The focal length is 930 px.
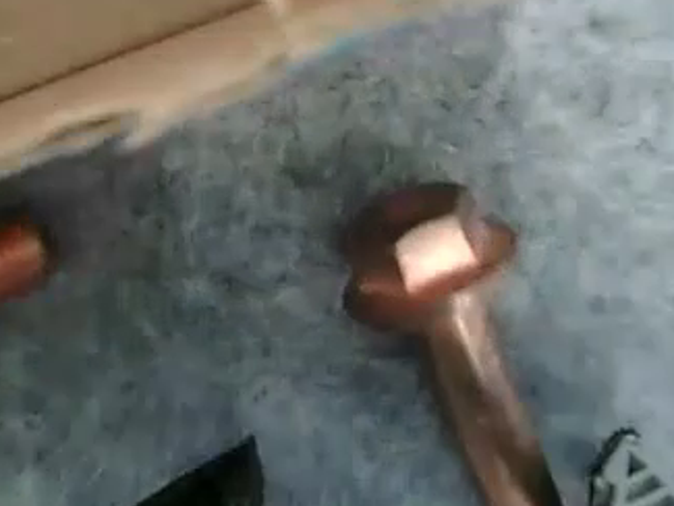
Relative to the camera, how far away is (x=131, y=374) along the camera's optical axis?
123 mm

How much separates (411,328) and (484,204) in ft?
0.062

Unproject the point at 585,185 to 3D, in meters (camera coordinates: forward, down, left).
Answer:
(0.125, -0.009, -0.032)

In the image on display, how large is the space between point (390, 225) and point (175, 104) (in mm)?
31

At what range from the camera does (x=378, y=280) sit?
11.6cm

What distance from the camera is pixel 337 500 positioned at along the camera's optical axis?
0.130m

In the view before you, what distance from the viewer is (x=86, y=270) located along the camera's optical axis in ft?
0.392

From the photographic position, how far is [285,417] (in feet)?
0.415

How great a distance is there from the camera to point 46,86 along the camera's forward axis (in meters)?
0.115

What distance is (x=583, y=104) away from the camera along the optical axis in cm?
12.3

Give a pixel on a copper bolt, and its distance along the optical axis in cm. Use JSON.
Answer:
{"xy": [434, 254], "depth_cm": 11.4}

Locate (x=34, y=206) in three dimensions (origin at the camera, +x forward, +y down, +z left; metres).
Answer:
(0.117, -0.006, 0.038)

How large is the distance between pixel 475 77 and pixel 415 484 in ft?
0.182

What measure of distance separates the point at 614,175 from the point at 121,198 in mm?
64

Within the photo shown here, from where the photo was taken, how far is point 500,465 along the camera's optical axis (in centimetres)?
12.5
